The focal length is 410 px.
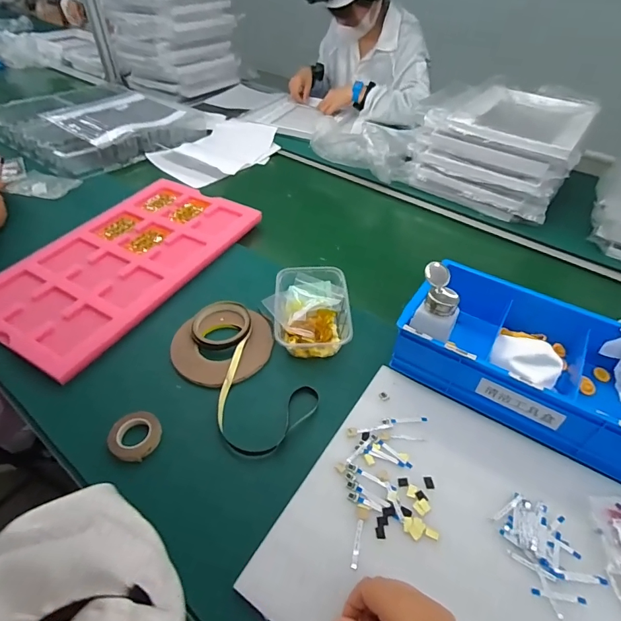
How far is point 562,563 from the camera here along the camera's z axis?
16.42 inches

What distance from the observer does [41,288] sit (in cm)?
72.6

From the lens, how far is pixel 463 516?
451mm

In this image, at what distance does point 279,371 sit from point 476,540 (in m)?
0.324

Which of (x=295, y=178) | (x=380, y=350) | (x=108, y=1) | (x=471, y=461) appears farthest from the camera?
(x=108, y=1)

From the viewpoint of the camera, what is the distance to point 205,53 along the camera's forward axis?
139.8cm

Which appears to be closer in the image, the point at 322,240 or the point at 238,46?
the point at 322,240

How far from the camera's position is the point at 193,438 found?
1.747 feet

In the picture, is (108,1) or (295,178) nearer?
(295,178)

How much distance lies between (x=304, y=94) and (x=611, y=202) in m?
0.987

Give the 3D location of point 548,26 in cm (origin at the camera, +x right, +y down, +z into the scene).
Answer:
(77.0, -91.7, 130.9)

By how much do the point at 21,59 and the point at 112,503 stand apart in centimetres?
210.1

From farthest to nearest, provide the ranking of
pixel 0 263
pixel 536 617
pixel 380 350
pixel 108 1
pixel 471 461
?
pixel 108 1
pixel 0 263
pixel 380 350
pixel 471 461
pixel 536 617

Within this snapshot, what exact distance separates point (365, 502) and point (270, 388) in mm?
200

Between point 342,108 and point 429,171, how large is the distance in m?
0.510

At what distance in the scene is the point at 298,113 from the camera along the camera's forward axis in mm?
1227

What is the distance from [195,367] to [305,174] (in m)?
0.693

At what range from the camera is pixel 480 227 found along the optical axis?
985 mm

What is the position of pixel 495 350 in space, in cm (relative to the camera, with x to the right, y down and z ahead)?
(26.7, 5.8, 58.3)

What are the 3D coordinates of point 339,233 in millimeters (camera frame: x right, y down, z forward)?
(68, -179, 940)

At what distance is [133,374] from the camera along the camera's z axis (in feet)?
1.945

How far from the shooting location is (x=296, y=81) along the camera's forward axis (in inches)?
53.12

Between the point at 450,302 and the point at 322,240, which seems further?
the point at 322,240
